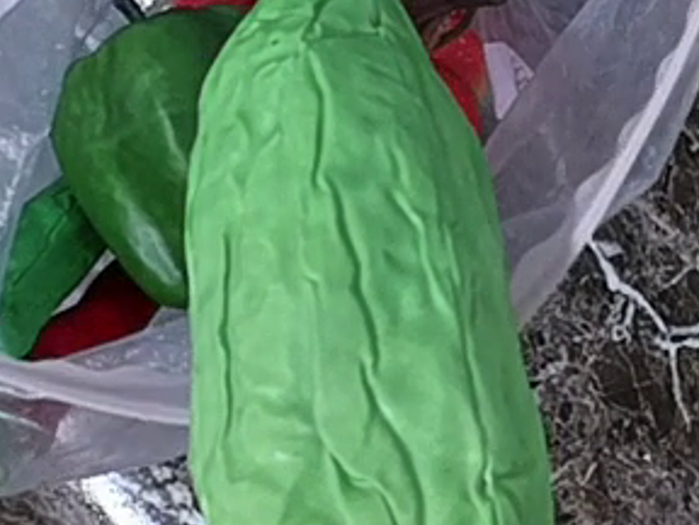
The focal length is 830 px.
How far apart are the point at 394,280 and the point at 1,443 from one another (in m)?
0.109

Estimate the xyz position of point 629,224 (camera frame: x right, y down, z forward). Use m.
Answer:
(0.142, -0.017, 0.405)

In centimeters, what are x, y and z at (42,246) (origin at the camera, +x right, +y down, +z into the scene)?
(-7.7, -0.3, 20.0)

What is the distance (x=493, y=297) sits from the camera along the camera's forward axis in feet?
0.305

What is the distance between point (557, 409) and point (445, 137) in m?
0.321

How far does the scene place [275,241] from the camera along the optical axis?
0.093m

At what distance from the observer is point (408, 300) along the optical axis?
0.287 feet

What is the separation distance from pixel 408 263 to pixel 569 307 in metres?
0.329

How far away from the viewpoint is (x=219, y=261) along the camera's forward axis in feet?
0.320

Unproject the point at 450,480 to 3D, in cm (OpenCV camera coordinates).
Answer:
(0.9, 2.1, 7.8)

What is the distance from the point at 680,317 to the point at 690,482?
8.8 cm

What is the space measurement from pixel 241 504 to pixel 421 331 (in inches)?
1.00

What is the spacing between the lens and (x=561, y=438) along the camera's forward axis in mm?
399

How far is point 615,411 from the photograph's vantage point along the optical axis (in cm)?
40.1

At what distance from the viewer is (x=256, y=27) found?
0.370 ft

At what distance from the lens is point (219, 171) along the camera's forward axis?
105 millimetres

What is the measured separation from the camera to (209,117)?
0.112 meters

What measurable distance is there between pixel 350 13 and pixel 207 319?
0.047 meters
